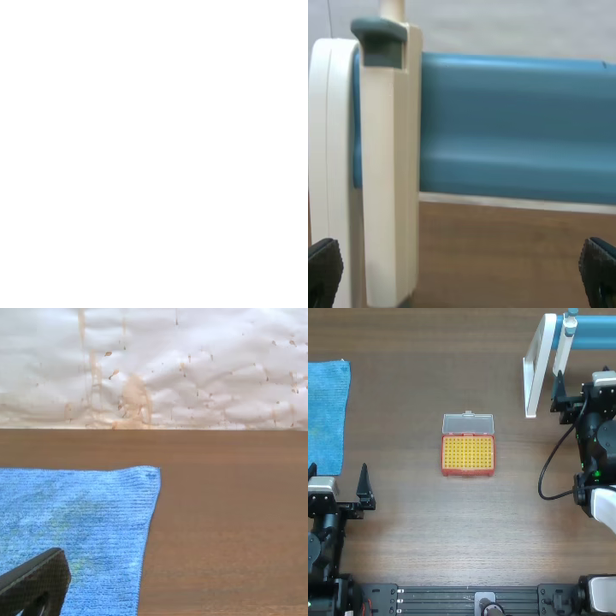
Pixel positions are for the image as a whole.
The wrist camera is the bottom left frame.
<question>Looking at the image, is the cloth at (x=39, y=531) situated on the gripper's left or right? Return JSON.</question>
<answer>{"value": "left"}</answer>
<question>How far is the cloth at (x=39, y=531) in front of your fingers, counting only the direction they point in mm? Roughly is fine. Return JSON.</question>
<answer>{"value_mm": 182}</answer>
